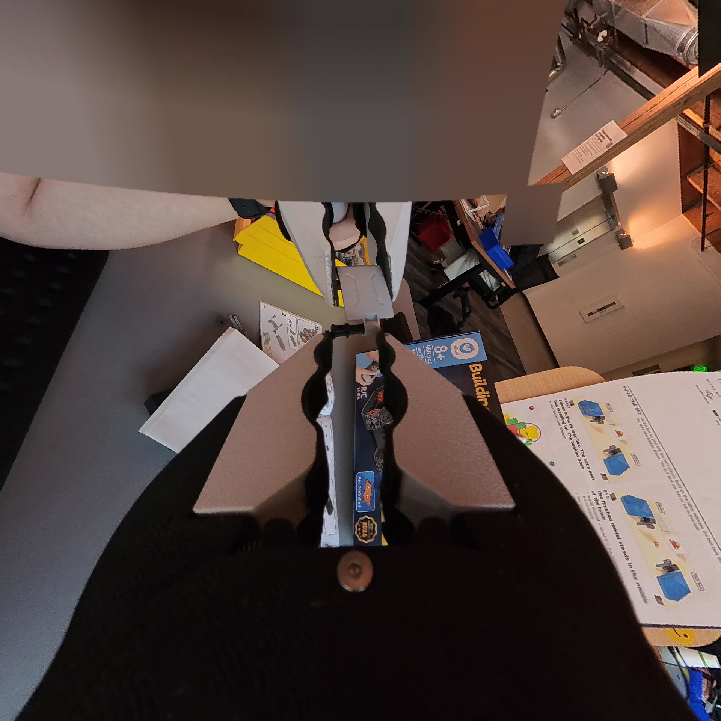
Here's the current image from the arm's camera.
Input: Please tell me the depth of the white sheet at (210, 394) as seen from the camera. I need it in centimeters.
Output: 34.2cm.
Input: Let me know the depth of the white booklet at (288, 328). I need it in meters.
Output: 0.516m.
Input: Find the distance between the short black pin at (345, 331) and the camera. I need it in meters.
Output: 0.144m.
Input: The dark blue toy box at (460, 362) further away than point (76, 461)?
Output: Yes.
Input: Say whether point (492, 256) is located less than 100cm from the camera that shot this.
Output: No.
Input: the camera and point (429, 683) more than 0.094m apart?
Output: No.
